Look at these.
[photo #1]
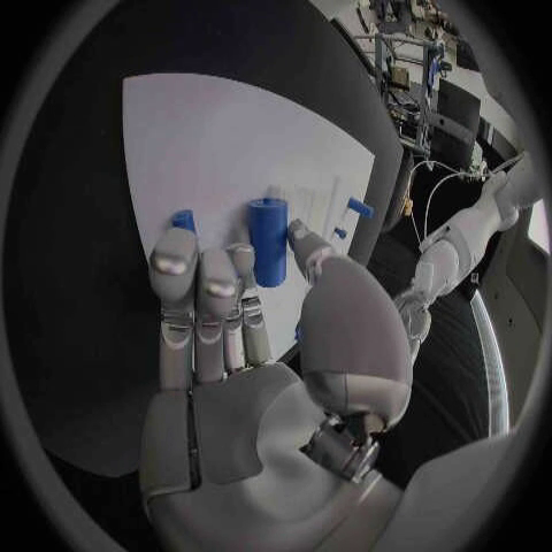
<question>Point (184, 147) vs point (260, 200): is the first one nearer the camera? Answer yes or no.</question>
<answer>Yes</answer>
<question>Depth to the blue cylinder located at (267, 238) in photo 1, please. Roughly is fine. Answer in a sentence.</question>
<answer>Its depth is about 13 centimeters.</answer>
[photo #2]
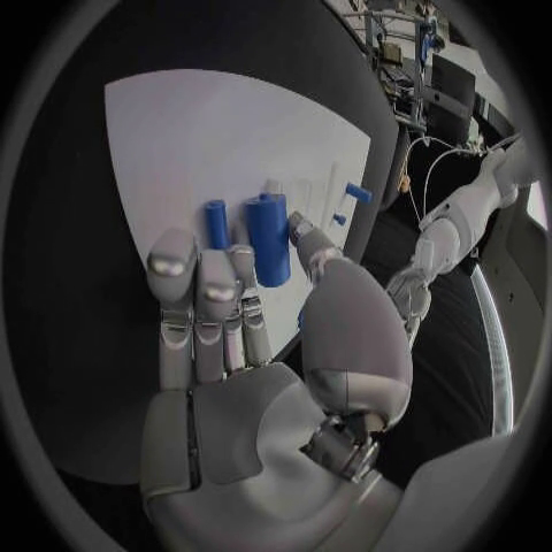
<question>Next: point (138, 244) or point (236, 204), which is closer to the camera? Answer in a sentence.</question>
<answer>Point (138, 244) is nearer.</answer>
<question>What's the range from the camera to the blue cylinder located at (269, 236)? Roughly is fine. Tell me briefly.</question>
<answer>Roughly 13 centimeters.</answer>
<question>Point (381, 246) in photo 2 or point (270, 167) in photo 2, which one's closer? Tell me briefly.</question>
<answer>Point (270, 167) in photo 2, I think.</answer>
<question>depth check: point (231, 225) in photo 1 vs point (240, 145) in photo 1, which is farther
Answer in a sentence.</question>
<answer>Point (231, 225) in photo 1 lies farther out.</answer>
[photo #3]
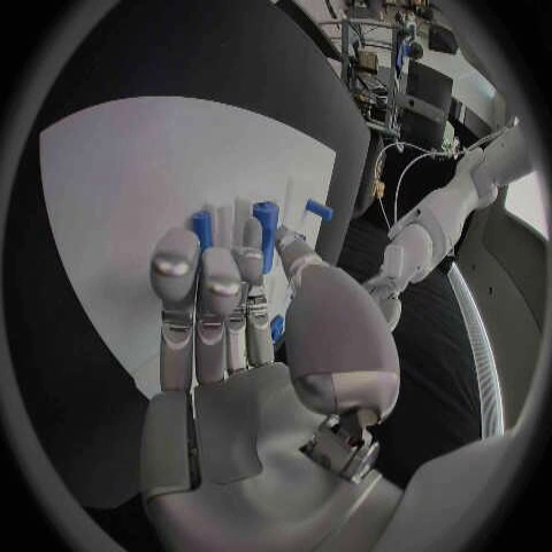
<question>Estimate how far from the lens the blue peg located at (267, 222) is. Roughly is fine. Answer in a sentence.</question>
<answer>I'd say 14 centimeters.</answer>
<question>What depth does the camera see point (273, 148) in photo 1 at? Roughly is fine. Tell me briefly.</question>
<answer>Maybe 12 centimeters.</answer>
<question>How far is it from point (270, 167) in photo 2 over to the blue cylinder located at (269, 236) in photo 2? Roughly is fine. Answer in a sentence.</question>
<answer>It's about 5 centimeters.</answer>
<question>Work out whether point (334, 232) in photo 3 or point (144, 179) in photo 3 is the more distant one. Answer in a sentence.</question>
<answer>Point (334, 232) in photo 3 sits farther back.</answer>
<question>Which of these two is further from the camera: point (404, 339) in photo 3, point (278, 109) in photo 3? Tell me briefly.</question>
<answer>Looks like point (404, 339) in photo 3.</answer>
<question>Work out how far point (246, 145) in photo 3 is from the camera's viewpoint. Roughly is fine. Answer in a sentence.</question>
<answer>It's roughly 12 centimeters from the lens.</answer>
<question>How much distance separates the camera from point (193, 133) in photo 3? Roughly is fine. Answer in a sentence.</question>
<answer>Point (193, 133) in photo 3 sits about 9 centimeters away.</answer>
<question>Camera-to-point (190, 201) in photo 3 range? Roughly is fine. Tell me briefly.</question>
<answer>About 11 centimeters from the camera.</answer>
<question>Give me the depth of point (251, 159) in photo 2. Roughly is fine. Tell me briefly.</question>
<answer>Somewhere near 11 centimeters.</answer>
